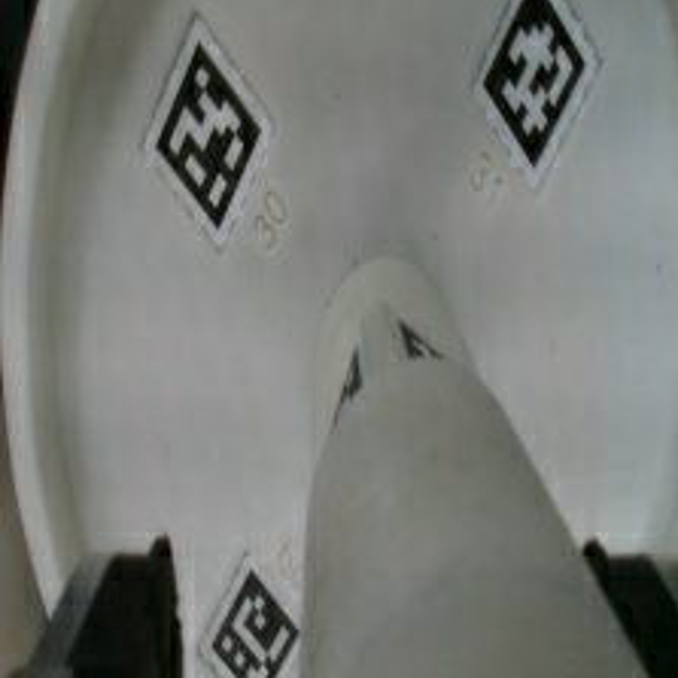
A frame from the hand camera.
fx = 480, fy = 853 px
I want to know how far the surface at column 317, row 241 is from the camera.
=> It's 0.135 meters away.
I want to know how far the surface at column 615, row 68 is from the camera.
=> It's 0.128 meters away.
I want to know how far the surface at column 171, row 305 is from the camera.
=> It's 0.136 meters away.
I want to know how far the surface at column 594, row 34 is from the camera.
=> It's 0.127 meters away.
